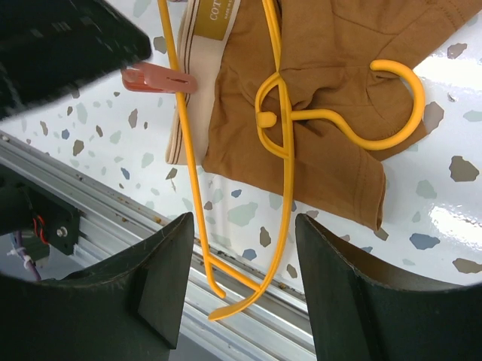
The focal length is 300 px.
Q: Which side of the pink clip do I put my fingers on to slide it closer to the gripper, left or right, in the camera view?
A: Left
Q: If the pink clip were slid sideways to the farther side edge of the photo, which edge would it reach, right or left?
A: Right
